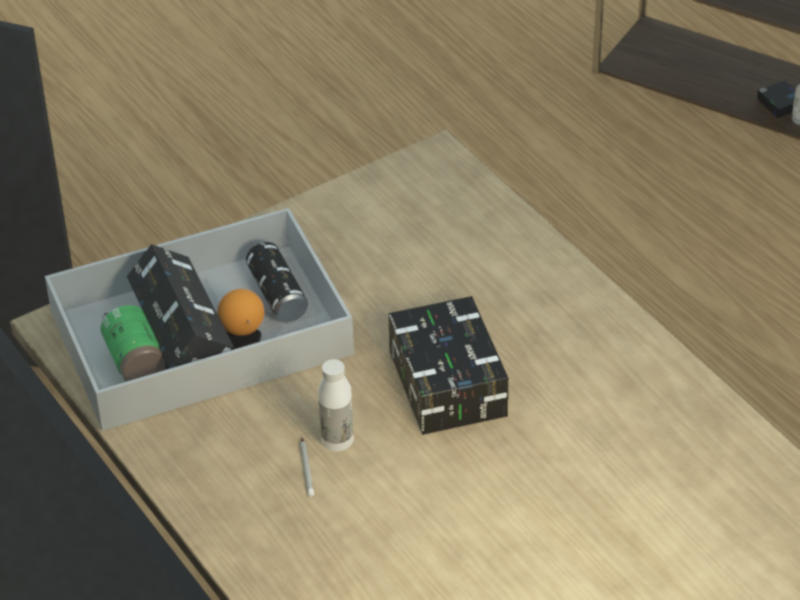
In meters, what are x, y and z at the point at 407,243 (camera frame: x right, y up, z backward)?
(0.011, 0.086, -3.321)

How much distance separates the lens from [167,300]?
309.9 cm

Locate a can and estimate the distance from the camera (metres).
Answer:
(276, 282), 3.182 metres

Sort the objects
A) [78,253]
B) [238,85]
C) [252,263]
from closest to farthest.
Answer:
[252,263] → [78,253] → [238,85]

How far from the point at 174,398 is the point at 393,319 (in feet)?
1.080

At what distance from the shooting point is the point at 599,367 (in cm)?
312.0

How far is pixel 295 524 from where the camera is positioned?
291.4 centimetres

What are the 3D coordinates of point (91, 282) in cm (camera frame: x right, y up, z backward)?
(-45.6, 2.6, -320.6)

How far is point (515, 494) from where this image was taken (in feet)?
9.665

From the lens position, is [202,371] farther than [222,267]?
No

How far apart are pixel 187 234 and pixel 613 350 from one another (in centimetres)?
168.2

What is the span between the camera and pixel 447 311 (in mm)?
3095

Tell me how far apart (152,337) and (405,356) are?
1.198 feet

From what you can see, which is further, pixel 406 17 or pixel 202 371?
pixel 406 17

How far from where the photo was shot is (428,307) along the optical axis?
310.2 cm

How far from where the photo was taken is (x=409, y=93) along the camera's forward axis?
4970 millimetres

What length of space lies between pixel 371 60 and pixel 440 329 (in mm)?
2086

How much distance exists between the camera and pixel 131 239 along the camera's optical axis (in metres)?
4.620
